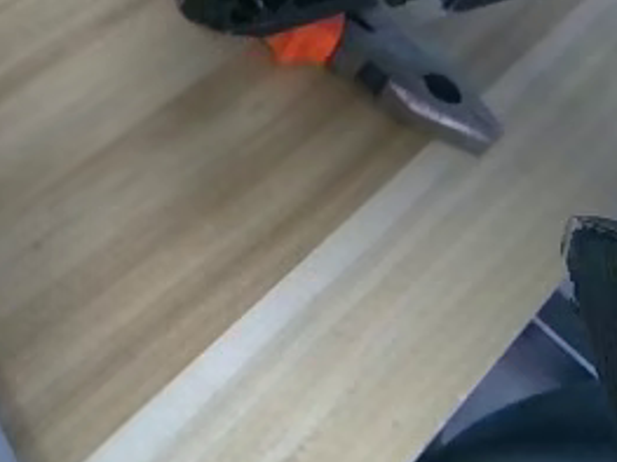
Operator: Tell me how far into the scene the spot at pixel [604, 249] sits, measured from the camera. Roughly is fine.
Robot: 0.10 meters.
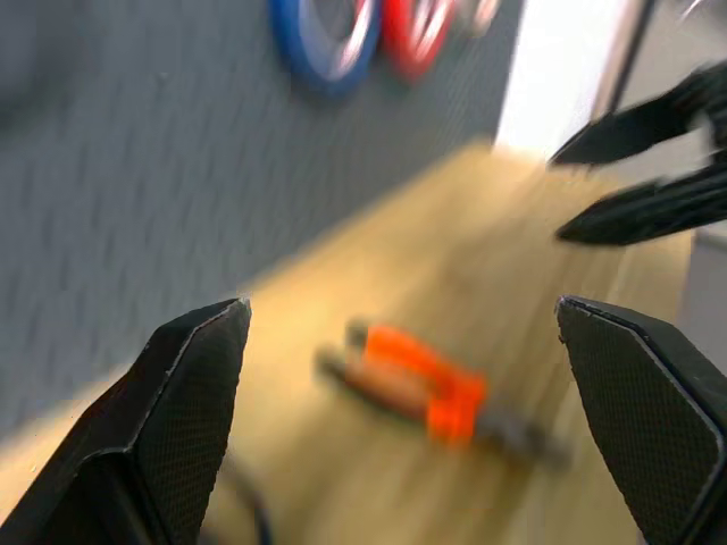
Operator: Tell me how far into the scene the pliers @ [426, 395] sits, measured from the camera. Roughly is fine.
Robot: 0.29 meters.
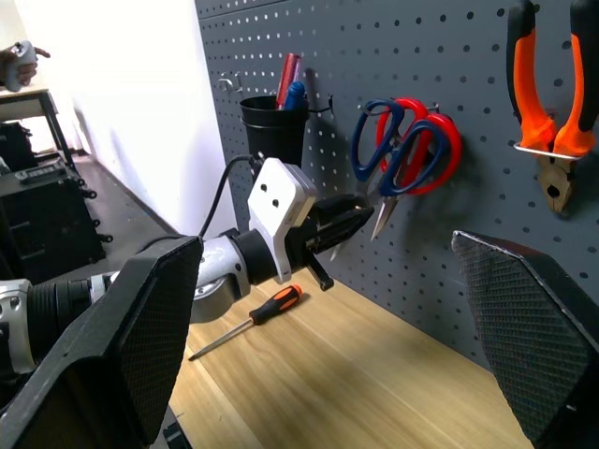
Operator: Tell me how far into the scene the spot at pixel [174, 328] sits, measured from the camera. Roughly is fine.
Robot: 0.08 meters.
